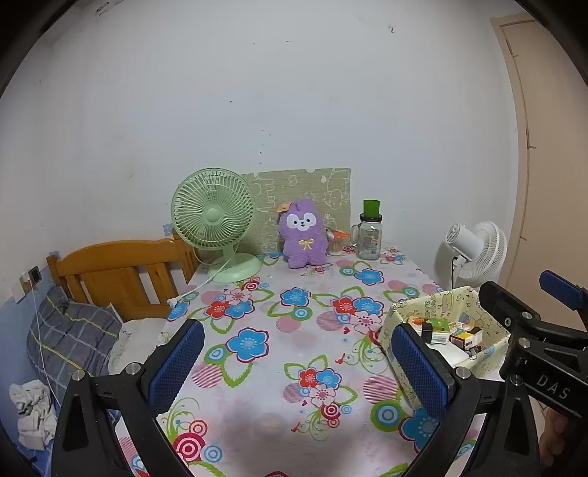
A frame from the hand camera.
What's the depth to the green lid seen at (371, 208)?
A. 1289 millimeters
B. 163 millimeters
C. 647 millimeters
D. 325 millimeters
C
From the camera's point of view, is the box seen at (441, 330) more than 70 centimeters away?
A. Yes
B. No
B
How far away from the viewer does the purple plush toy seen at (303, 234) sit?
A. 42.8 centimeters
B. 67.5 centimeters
B
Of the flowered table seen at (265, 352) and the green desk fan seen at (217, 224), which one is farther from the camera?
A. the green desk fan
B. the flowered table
A
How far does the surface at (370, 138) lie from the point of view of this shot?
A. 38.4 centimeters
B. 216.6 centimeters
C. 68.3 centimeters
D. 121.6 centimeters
C
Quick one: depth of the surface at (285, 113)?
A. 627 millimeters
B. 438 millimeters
A
